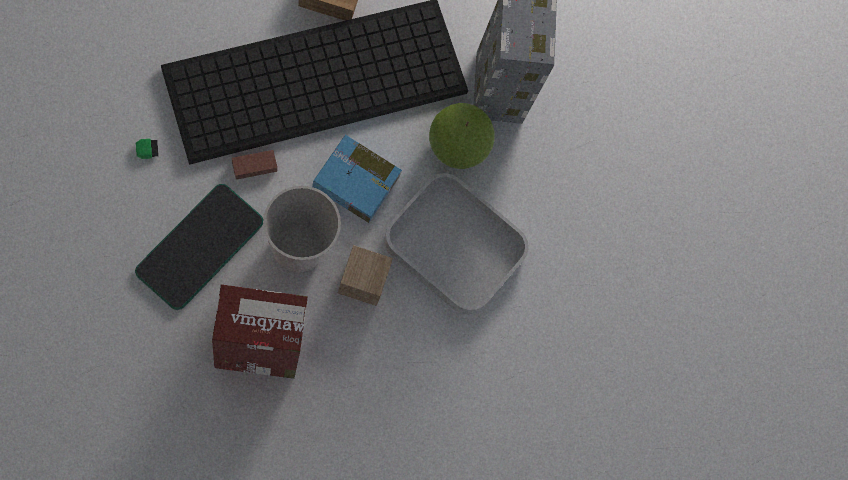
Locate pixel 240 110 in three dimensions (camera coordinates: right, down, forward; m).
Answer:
(-0.224, -0.158, 1.711)

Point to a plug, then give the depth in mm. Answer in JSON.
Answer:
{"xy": [146, 148], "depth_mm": 1686}

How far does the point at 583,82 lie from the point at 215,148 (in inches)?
18.70

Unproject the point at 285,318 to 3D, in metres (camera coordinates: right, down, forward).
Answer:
(-0.148, 0.084, 1.498)

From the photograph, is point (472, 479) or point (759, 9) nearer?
point (472, 479)

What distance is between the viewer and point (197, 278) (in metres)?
1.653

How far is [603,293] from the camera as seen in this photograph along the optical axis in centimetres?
172.1

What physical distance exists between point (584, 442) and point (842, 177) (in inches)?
19.38

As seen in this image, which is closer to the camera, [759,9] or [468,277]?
[468,277]

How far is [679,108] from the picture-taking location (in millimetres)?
1802

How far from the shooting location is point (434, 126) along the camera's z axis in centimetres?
169.5

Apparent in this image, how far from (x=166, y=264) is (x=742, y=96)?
2.509 feet

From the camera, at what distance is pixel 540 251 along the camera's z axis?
1725mm

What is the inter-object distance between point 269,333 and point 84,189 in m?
0.342

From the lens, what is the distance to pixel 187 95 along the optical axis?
1705 mm

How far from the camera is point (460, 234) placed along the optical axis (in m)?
1.715

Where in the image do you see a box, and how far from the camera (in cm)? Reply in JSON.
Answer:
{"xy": [357, 178], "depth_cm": 169.3}

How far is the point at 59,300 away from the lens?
163.4 cm

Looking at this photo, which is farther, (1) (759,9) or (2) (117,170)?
(1) (759,9)
